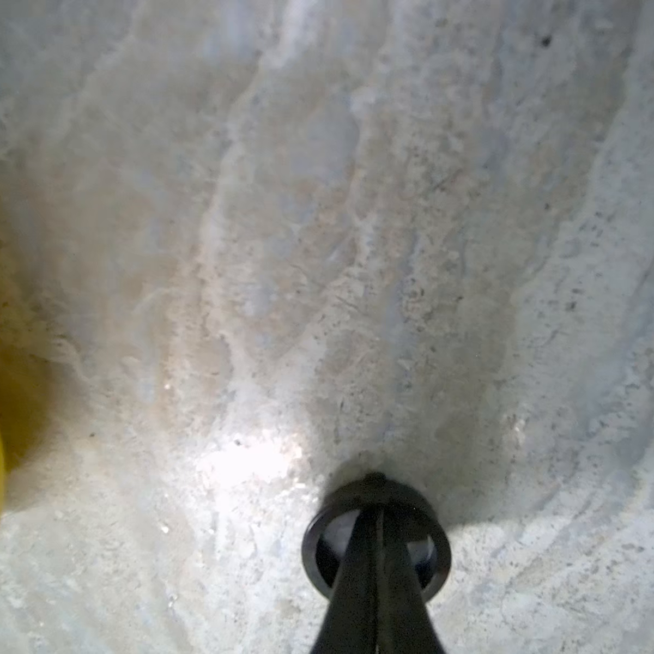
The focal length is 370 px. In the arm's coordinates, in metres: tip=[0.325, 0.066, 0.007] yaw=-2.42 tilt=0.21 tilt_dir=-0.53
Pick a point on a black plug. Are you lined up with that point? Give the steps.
Black plug: at (322, 546)
Going straight down, the gripper lands at: (372, 516)
Gap right in the image: about -0.012 m
Gap up in the image: about -0.005 m
Image right, in the arm's axes = (cos(yaw), sin(yaw)) = (cos(-2.42), sin(-2.42)) = (-0.751, -0.661)
Image up, in the arm's axes = (-sin(yaw), cos(yaw)) = (0.661, -0.751)
Move = gap right * image right + gap up * image up = -0.012 * (-0.751, -0.661) + (-0.005) * (0.661, -0.751) = (0.006, 0.012) m
Goal = tip + move = (0.325, 0.066) + (0.006, 0.012) = (0.331, 0.078) m
Distance to move = sqrt(0.006^2 + 0.012^2) = 0.013 m
Lined up (within 0.02 m)? 0.013 < 0.02, so yes
